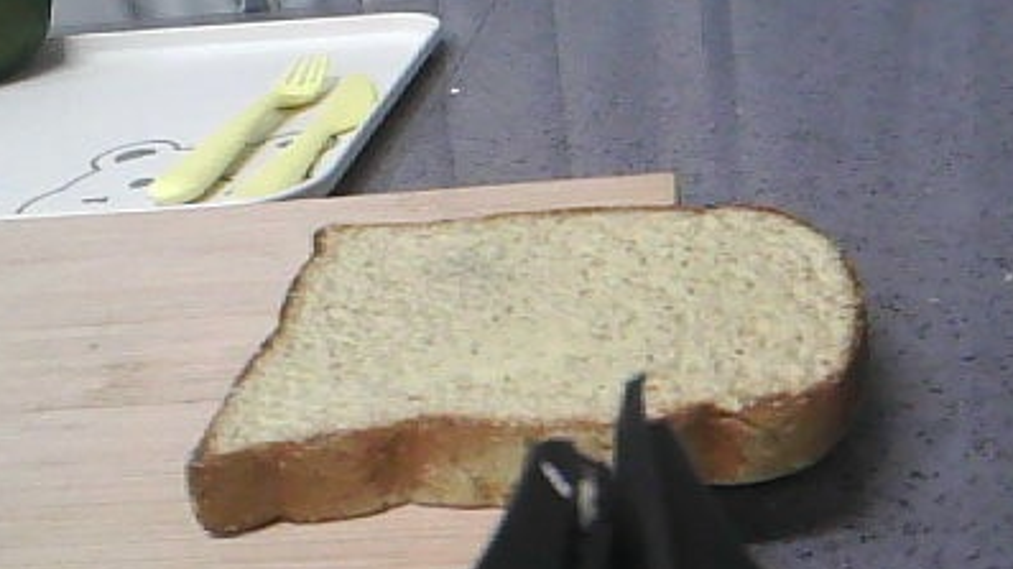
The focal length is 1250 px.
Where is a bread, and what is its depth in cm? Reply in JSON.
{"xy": [539, 345], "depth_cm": 28.0}
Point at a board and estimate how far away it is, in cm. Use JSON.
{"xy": [8, 524], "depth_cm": 26.9}
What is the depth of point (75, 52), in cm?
70.7
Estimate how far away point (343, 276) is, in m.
0.327
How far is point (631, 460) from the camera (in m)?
0.106
